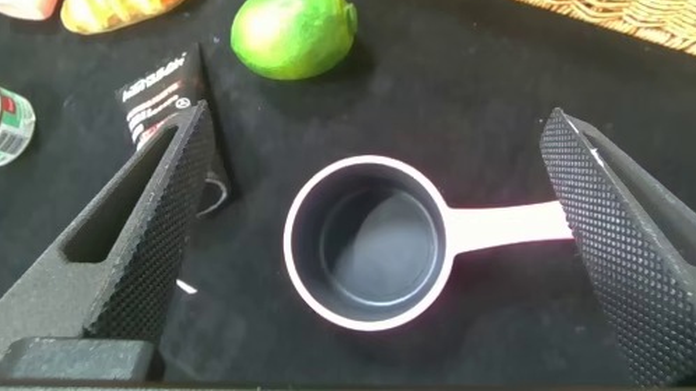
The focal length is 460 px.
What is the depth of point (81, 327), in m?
0.067
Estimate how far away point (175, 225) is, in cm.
9.7
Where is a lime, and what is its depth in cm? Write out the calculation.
Location: (295, 20)
Edge pixels: (232, 29), (355, 29)
Size in pixels = 355 - 232 = 123 px
Physical size ≈ 7.8 cm
Distance = focal length * physical size / size in pixels = 460 * 7.8 / 123 = 29.2 cm
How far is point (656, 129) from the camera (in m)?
0.267
